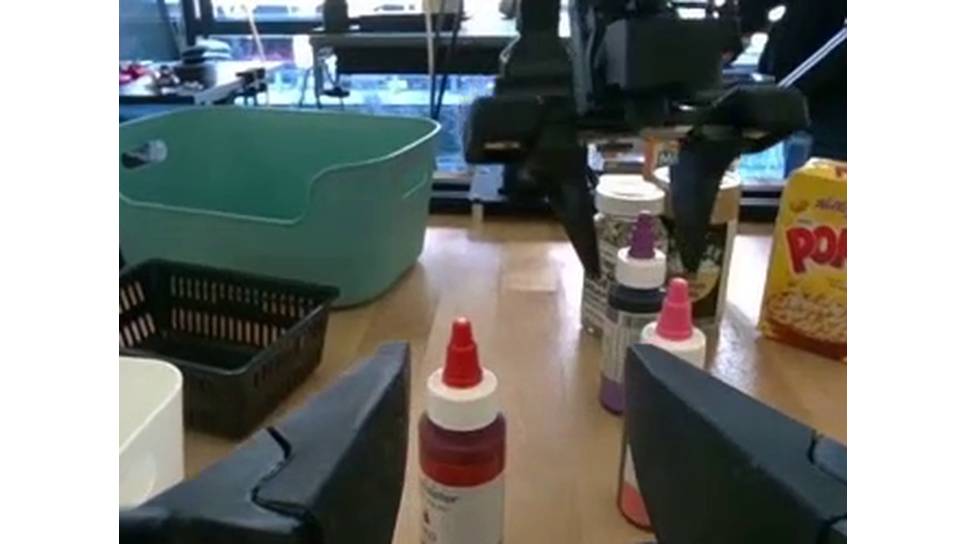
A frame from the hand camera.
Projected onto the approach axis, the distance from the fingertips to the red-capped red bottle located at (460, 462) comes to 12.8 cm.
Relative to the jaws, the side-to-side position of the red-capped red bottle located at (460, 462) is 0.7 cm left.
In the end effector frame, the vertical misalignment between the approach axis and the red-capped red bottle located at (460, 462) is 11.2 cm down.
